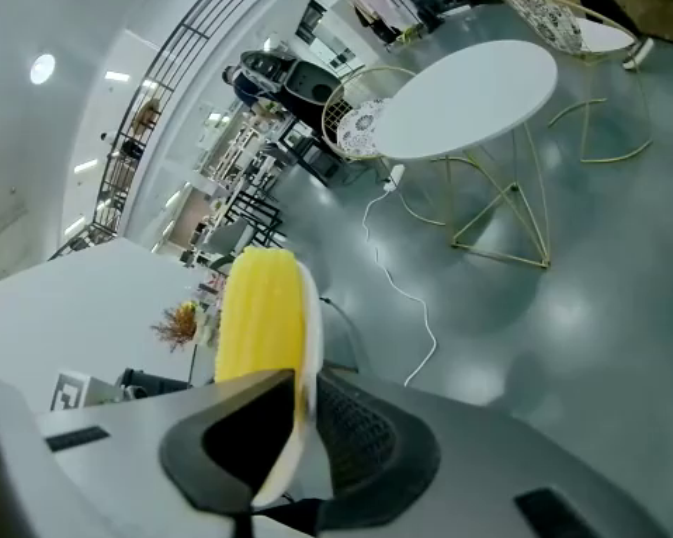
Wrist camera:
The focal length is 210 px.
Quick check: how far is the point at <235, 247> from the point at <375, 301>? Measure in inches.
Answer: approximately 61.5in
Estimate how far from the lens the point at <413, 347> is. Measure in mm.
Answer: approximately 893mm
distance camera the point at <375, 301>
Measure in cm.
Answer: approximately 116.5cm
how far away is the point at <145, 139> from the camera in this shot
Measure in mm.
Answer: approximately 3104mm
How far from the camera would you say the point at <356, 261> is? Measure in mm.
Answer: approximately 1417mm
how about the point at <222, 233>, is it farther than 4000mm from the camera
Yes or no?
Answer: no
